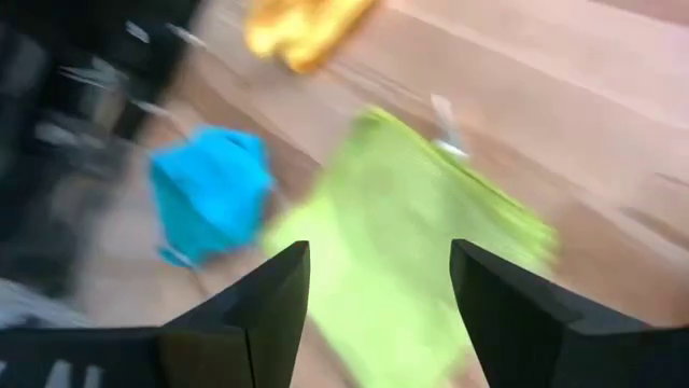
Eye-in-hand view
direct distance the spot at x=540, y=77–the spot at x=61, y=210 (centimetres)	64.4
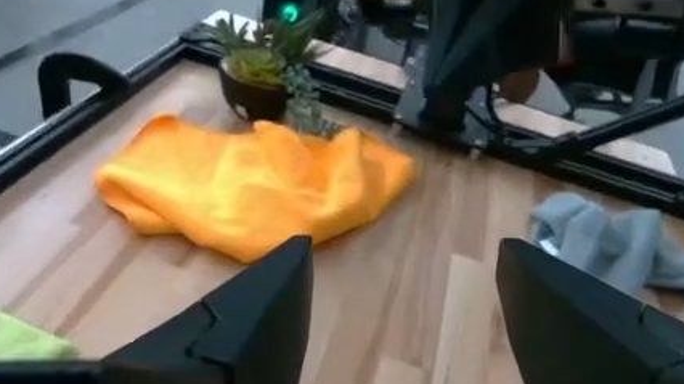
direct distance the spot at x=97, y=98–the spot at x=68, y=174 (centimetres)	11.9
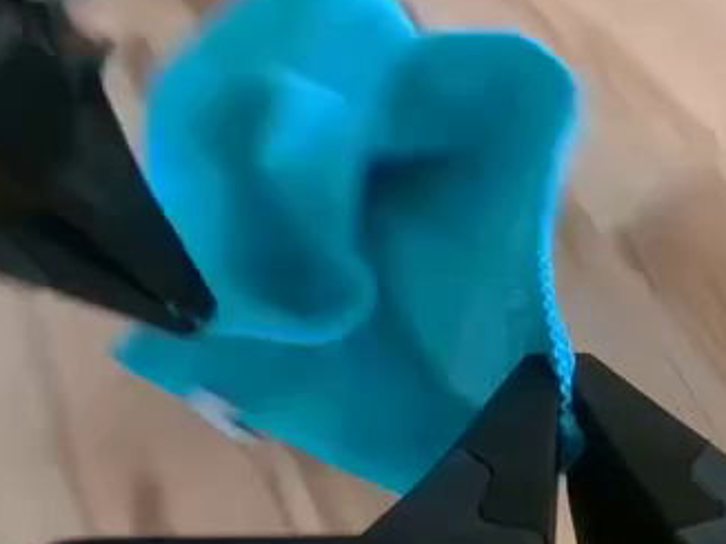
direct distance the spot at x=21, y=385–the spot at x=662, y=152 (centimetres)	29.2
